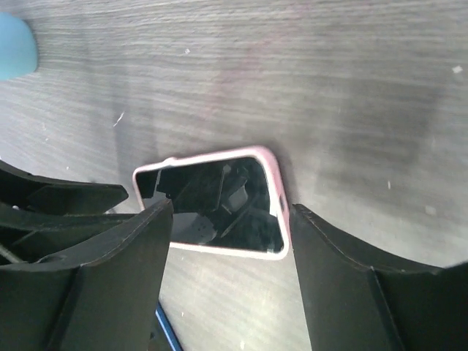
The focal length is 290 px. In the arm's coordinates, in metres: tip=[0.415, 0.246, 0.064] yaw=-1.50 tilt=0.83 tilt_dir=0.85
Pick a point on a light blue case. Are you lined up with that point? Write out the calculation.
Light blue case: pixel (18, 47)
Spot straight below the gripper: (267, 189)
Error right in the image ≈ -0.316 m
Error up in the image ≈ 0.096 m
Image right, in the arm's axes = (cos(yaw), sin(yaw)) = (cos(-1.50), sin(-1.50)) = (0.071, -0.997)
Image up, in the arm's axes = (-sin(yaw), cos(yaw)) = (0.997, 0.071)
Move = error right × image right + error up × image up = -0.316 × (0.071, -0.997) + 0.096 × (0.997, 0.071) = (0.073, 0.322) m
New position = tip + move = (0.415, 0.246) + (0.073, 0.322) = (0.488, 0.568) m
Length of the move = √(0.073² + 0.322²) = 0.330 m
Lined up (within 0.02 m)? 0.330 ≥ 0.02, so no
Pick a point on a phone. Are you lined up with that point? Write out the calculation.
Phone: pixel (227, 194)
Spot straight below the gripper: (267, 189)
Error right in the image ≈ -0.033 m
Error up in the image ≈ -0.012 m
Image right, in the arm's axes = (cos(yaw), sin(yaw)) = (cos(-1.50), sin(-1.50)) = (0.071, -0.997)
Image up, in the arm's axes = (-sin(yaw), cos(yaw)) = (0.997, 0.071)
Move = error right × image right + error up × image up = -0.033 × (0.071, -0.997) + (-0.012) × (0.997, 0.071) = (-0.014, 0.032) m
New position = tip + move = (0.415, 0.246) + (-0.014, 0.032) = (0.401, 0.278) m
Length of the move = √((-0.014)² + 0.032²) = 0.035 m
Lined up (within 0.02 m)? 0.035 ≥ 0.02, so no
